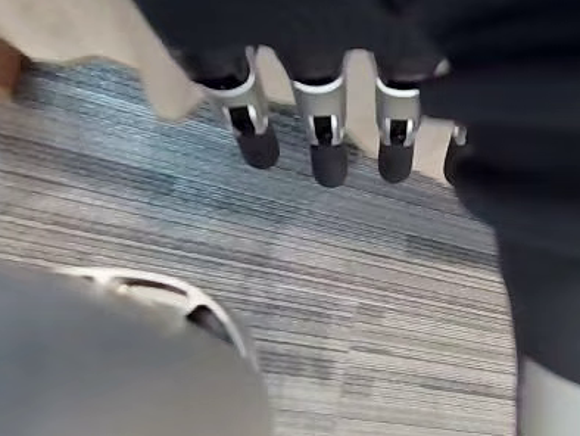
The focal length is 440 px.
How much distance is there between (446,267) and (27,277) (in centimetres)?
47.2

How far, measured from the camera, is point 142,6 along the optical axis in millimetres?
94

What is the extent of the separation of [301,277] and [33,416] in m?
0.40

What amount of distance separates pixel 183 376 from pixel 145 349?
0.049 ft

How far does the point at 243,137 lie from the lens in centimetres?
16.5

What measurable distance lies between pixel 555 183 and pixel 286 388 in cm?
49.0

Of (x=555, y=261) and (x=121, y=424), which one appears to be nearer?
(x=555, y=261)

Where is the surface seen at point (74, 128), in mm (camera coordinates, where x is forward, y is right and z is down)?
(509, -215, -90)

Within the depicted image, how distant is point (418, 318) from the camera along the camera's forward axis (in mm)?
525

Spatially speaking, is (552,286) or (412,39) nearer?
(552,286)

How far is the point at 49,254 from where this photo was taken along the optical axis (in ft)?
1.62

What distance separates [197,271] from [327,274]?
0.463 feet

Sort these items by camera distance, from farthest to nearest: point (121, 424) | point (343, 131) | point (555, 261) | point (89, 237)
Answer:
1. point (89, 237)
2. point (343, 131)
3. point (121, 424)
4. point (555, 261)

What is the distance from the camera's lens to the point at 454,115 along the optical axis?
64mm

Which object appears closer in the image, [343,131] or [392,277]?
[343,131]

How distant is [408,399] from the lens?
1.692 ft

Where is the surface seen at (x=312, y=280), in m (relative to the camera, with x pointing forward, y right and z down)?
(0.514, 0.027, 0.073)

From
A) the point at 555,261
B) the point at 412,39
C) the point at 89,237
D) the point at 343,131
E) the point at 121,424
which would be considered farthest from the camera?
the point at 89,237

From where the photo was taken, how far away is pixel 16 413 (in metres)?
0.12

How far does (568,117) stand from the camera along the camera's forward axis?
0.05 m

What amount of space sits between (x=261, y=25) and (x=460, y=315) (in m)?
0.52

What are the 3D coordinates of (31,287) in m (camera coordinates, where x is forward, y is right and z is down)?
(0.153, -0.077, 0.022)

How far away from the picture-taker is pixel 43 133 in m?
0.51
